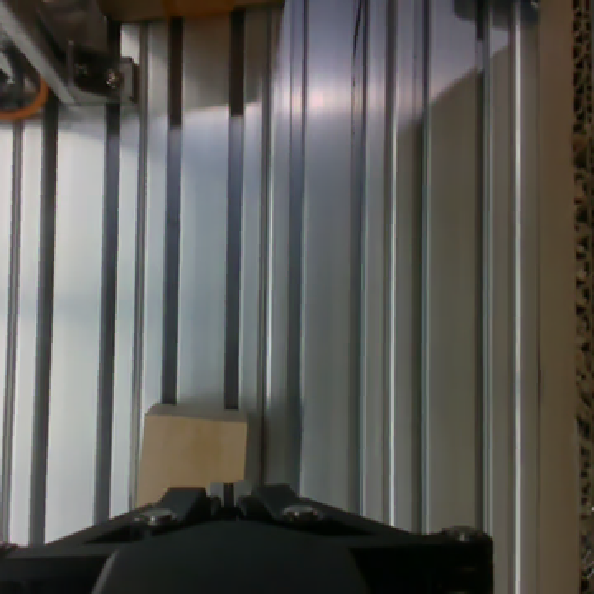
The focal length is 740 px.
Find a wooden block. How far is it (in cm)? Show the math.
Position in the image: (195, 438)
Edges: (141, 454), (245, 463)
Size in the image = √((245 − 141)² + (463 − 454)²) = 104 px
Physical size ≈ 5.8 cm
Depth = focal length × physical size ÷ size in the image = 740 × 5.8 ÷ 104 = 41.3 cm
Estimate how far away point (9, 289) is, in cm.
47.4
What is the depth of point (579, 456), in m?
0.22
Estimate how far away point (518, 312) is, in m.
0.48
